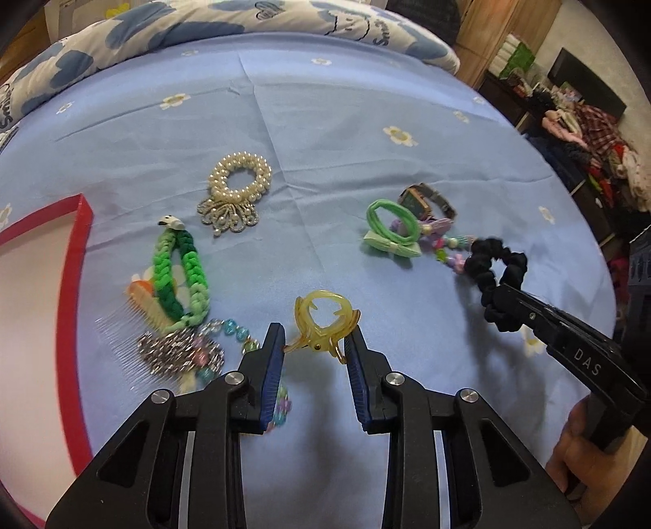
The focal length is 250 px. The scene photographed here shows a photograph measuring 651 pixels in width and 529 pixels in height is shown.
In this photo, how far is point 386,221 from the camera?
220 mm

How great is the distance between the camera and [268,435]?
11.9cm

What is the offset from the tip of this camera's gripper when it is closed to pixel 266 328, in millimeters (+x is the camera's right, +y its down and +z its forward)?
(-29, 3, 22)

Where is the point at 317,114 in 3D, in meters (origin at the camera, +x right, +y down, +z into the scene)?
(0.004, -0.202, 0.288)

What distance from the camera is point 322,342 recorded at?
0.118 m

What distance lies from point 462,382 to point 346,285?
11.8cm

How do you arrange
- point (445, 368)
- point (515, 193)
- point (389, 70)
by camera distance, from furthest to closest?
1. point (389, 70)
2. point (515, 193)
3. point (445, 368)

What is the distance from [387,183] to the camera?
0.245 meters

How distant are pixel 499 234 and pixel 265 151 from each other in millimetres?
290

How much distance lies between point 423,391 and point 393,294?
0.376 ft

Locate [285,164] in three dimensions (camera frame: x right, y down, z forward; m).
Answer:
(-0.028, -0.101, 0.229)

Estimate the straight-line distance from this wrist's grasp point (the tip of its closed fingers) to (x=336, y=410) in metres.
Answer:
0.052

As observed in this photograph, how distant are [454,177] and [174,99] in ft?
1.370

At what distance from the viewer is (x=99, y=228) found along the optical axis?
16.2 centimetres

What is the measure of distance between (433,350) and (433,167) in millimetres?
238

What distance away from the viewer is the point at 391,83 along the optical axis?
43.3cm

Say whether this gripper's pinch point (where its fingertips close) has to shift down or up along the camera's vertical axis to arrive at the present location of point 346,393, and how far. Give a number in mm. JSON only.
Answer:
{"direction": "down", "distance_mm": 42}

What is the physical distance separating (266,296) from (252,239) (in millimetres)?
48

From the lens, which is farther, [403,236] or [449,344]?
[403,236]

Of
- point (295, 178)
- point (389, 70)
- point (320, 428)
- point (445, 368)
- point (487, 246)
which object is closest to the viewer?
point (320, 428)

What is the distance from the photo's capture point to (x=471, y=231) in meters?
0.238

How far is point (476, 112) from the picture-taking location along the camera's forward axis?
0.504 meters

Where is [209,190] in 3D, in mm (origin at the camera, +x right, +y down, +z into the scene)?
(-92, -69, 200)

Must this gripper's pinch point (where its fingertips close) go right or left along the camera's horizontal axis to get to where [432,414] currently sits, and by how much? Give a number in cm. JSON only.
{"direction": "right", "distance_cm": 3.8}

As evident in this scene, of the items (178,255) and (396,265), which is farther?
(396,265)

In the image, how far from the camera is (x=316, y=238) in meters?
0.195

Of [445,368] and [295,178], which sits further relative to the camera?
[295,178]
